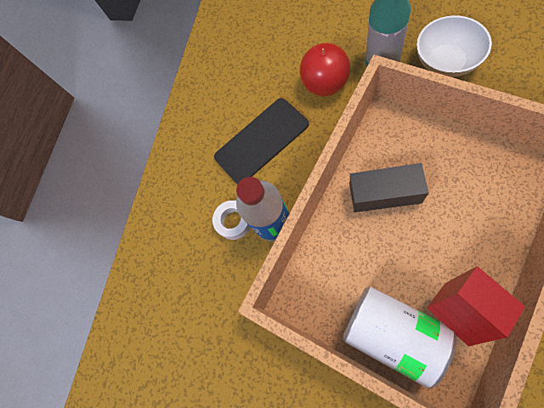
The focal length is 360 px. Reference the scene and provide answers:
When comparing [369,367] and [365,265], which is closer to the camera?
[369,367]

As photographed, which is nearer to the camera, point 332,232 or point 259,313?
point 259,313

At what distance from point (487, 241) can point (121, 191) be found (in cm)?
132.1

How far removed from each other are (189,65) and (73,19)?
5.155 feet

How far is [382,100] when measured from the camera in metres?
0.572

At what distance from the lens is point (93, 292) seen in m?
1.338

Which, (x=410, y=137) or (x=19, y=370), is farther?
(x=19, y=370)

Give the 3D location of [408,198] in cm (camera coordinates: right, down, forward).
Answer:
(18.2, -0.7, 48.4)

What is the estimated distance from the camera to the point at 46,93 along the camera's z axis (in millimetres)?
1504

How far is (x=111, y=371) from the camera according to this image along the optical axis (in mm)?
523

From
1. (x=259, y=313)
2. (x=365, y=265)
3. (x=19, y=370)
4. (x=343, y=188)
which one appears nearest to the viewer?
(x=259, y=313)

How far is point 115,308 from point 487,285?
500mm

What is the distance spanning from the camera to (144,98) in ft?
5.168

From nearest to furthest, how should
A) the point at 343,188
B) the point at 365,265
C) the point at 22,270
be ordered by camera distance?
the point at 365,265
the point at 343,188
the point at 22,270

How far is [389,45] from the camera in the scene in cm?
52.7

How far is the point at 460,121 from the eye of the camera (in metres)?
0.536

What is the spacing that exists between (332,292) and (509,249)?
0.236 m

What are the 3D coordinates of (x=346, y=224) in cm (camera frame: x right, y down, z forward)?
(10.7, 3.0, 52.2)

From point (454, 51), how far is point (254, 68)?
0.327 metres

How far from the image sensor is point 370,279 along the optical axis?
493 mm

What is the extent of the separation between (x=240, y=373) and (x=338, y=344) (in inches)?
5.47

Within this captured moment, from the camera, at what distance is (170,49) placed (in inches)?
64.32

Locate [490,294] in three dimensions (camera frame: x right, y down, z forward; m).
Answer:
(0.223, 0.092, 0.369)
